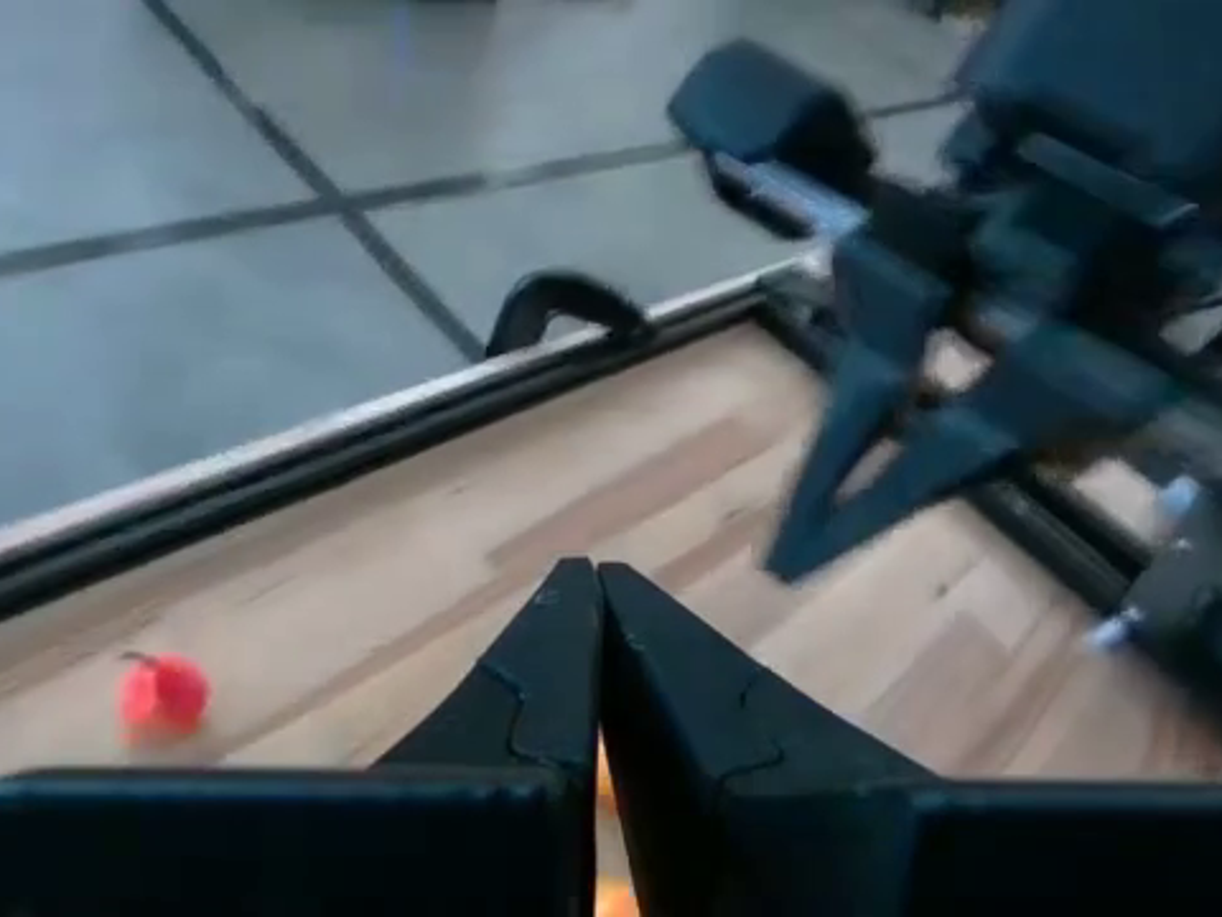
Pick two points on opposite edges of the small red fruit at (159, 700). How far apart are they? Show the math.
Physical size ≈ 3.2 cm
Edges: (118, 700), (210, 700)
Apparent size = 210 - 118 = 92 px
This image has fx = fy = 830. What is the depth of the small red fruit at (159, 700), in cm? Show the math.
Distance from the camera = focal length * physical size / apparent size = 830 * 3.2 / 92 = 28.9 cm
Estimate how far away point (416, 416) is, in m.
0.450
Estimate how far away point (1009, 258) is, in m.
0.168
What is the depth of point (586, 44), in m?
3.267
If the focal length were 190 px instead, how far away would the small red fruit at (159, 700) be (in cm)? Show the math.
Distance from the camera = focal length * physical size / apparent size = 190 * 3.2 / 92 = 6.6 cm
